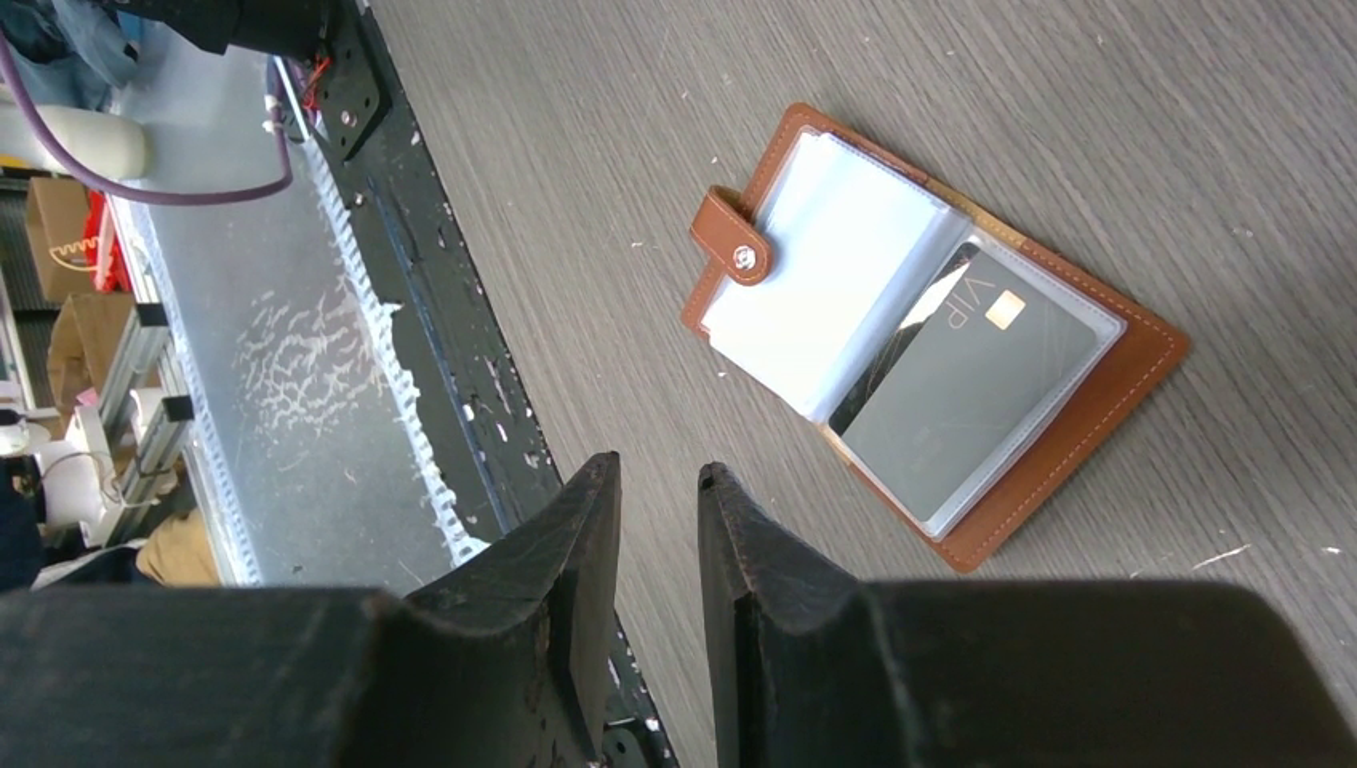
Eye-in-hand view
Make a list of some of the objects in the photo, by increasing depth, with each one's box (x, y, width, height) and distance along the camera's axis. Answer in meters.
brown leather card holder: [680, 104, 511, 469]; 0.208 m
gray bank card: [829, 237, 296, 302]; 0.227 m
cardboard box: [46, 293, 88, 129]; 2.320 m
cardboard box: [26, 178, 72, 124]; 3.013 m

